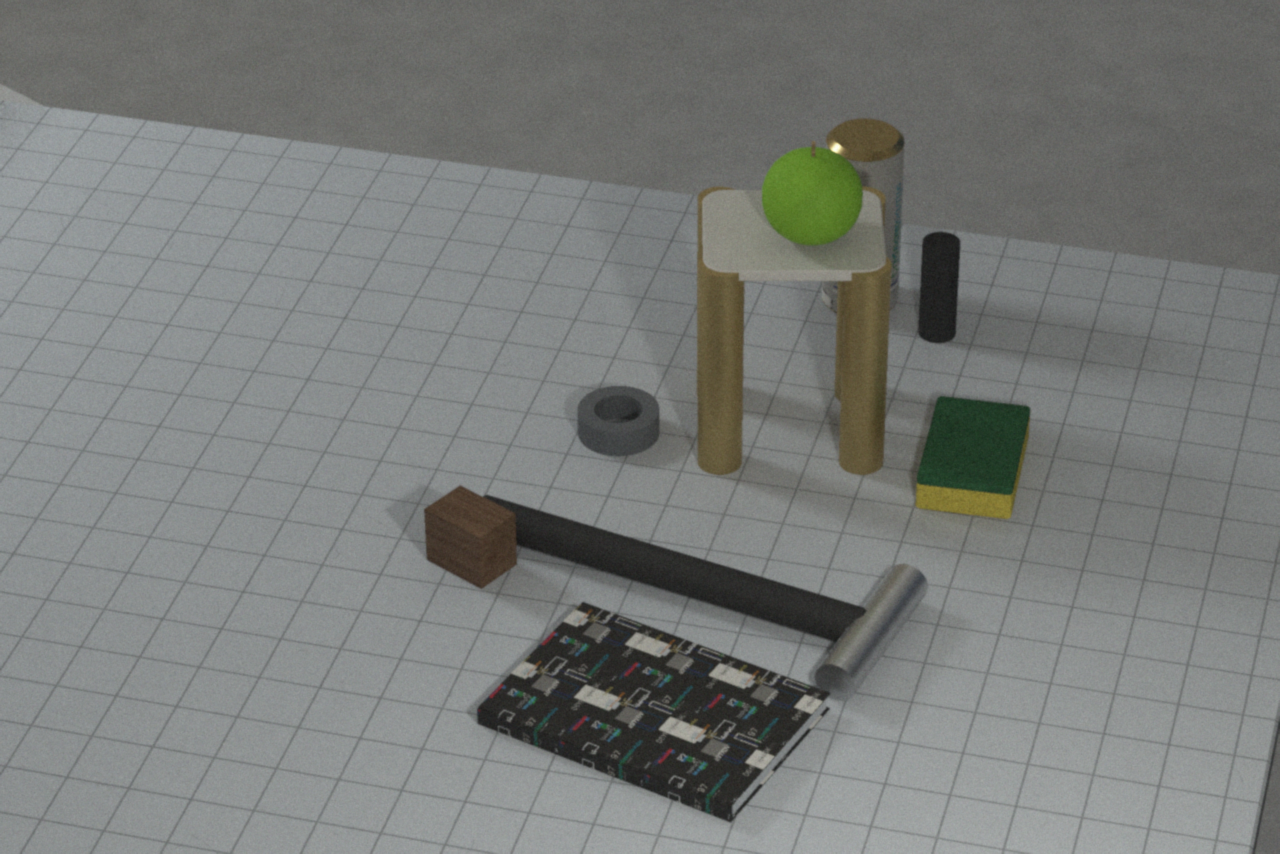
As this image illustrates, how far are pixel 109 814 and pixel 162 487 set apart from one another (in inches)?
12.60

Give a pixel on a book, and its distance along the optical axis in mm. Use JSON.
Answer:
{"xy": [655, 710], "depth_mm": 2185}

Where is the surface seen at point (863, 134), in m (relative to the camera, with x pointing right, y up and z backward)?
(0.151, 0.197, -2.491)

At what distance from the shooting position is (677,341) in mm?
2528

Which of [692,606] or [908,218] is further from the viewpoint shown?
[908,218]

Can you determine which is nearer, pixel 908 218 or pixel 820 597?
pixel 820 597

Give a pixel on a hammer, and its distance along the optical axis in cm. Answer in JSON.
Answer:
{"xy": [741, 591], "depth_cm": 226.4}

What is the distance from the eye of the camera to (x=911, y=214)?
13.649ft

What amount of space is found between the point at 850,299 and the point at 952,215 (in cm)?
185.1

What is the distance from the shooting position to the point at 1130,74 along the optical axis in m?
4.416

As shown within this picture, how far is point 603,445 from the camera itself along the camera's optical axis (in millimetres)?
2415

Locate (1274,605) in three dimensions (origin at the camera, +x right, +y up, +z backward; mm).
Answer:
(393, -110, -2284)

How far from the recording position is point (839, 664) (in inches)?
86.51

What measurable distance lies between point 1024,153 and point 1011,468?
1.949 m

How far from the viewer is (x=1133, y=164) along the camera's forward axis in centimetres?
424.6

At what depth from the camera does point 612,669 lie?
2.217 m

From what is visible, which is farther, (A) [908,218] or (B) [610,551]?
(A) [908,218]

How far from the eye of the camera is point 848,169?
2315 millimetres

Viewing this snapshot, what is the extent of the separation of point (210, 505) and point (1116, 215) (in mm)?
1978
